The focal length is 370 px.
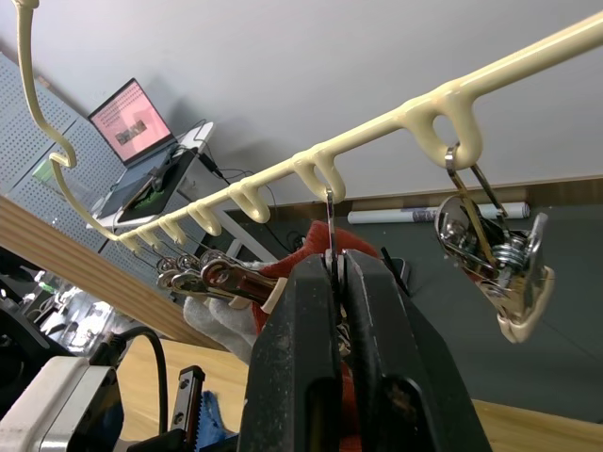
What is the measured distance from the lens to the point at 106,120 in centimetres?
127.4

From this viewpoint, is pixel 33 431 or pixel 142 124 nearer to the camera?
pixel 33 431

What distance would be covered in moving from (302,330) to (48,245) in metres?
0.46

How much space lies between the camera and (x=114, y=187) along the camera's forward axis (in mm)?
1287

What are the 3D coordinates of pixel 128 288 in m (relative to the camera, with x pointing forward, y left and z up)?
(0.485, 0.230, -0.088)

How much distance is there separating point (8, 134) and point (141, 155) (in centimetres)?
44.2

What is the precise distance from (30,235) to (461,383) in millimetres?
477

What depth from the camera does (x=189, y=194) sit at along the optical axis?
1.30m

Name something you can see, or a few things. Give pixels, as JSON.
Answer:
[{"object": "thin metal clip", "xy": [330, 226]}]

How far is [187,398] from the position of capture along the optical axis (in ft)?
0.69

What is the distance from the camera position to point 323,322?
6.7 cm

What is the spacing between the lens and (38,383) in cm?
14.7

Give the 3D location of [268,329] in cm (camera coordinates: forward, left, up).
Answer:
(6.9, 0.6, -2.0)

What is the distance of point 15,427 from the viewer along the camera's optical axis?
0.13 meters

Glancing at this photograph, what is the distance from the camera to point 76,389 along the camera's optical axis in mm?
150

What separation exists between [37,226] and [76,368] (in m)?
0.33

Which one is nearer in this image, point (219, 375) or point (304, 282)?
point (304, 282)

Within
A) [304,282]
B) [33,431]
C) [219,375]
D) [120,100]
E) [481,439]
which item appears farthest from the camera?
[120,100]
